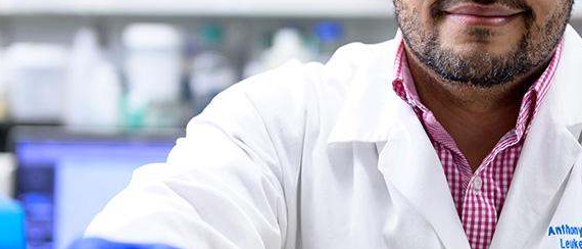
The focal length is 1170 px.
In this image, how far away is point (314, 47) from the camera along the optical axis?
136 inches

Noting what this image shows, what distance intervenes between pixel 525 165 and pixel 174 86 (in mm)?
1873

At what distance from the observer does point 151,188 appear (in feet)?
4.64

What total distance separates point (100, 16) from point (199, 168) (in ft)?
7.34

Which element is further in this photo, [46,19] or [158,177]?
[46,19]

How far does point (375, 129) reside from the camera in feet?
5.61

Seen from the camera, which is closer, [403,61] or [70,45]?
[403,61]

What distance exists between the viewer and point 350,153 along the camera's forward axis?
1719 mm

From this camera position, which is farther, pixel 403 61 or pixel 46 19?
pixel 46 19

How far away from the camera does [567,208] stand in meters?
1.64

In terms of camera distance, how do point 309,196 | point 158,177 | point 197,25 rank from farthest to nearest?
point 197,25, point 309,196, point 158,177

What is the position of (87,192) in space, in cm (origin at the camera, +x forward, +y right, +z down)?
(310, -54, 18)

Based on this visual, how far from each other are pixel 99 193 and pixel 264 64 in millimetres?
625

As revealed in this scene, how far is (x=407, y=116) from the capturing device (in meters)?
1.71

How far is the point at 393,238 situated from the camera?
163 centimetres

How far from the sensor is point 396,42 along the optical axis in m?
1.82

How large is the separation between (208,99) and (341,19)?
0.50m

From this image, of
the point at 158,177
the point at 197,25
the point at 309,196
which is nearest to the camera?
the point at 158,177

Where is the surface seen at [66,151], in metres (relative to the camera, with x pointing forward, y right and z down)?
(3.12, -0.60, 0.07)

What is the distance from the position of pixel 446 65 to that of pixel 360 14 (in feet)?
5.50

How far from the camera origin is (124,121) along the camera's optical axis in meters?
3.39

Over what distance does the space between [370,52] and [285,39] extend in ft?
4.92

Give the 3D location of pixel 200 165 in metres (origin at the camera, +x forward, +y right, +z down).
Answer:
(1.52, -0.12, 0.05)
